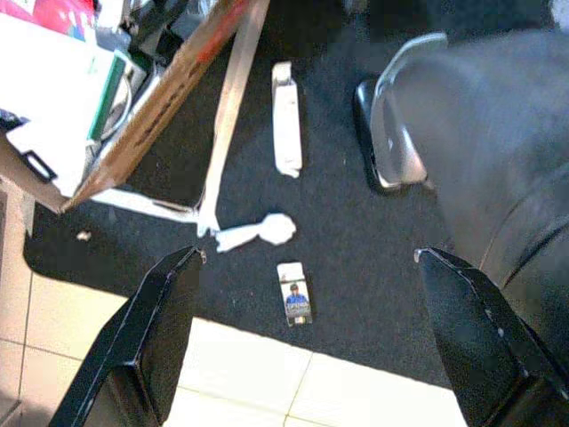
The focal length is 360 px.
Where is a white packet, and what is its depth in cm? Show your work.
Pixel: (284, 118)
Edge pixels: (281, 62), (289, 175)
Apparent span = √((289 - 281)² + (175 - 62)²) = 113 px
Physical span ≈ 17.7 cm
Depth = focal length × physical span / apparent span = 360 × 17.7 / 113 = 56.4 cm
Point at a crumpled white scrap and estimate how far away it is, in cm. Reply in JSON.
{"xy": [259, 233], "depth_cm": 62.2}
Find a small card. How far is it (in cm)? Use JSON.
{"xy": [293, 305], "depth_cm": 66.0}
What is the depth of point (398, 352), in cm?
71.3
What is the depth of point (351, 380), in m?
0.736
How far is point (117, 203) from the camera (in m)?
0.630
